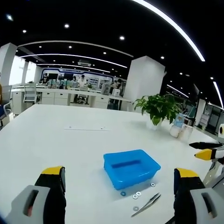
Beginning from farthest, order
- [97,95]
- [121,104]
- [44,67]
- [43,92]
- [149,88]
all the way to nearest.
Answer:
[44,67]
[121,104]
[149,88]
[97,95]
[43,92]

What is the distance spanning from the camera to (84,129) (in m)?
0.554

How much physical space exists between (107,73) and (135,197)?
18.550 ft

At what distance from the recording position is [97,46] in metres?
3.270

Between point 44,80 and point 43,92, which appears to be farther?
point 44,80

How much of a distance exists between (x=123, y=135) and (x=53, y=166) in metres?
0.430

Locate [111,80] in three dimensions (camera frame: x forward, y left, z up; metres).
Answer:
(5.438, 0.035, 1.803)

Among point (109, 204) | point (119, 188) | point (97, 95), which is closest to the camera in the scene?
point (109, 204)

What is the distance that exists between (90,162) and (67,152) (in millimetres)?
103

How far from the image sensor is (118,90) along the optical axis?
3414 mm

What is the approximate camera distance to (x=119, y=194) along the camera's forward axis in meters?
0.199

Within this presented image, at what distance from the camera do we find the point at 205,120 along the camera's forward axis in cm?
347.6

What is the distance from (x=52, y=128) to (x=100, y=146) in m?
0.299

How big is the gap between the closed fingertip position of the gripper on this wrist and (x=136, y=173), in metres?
0.232

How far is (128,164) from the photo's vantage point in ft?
1.064

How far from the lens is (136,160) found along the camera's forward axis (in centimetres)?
35.0

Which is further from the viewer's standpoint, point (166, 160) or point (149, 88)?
point (149, 88)

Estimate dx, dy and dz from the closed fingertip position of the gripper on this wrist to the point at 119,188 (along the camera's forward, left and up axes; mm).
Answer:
(101, -2, -141)

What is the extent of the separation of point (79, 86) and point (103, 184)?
16.297 feet

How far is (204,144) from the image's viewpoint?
199mm

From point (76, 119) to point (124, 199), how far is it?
0.608 metres

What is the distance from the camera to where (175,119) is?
2.258 ft

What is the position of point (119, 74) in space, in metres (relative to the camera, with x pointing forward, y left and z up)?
(5.204, -0.394, 2.102)

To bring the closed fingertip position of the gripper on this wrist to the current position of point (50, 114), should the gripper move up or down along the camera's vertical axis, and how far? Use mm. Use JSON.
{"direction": "up", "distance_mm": 64}

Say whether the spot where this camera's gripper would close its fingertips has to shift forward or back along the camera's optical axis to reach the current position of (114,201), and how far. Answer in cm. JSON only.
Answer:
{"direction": "forward", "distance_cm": 6.4}

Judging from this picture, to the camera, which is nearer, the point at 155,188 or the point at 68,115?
the point at 155,188

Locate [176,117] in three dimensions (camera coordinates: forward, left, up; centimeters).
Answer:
(68.2, -52.7, -3.8)
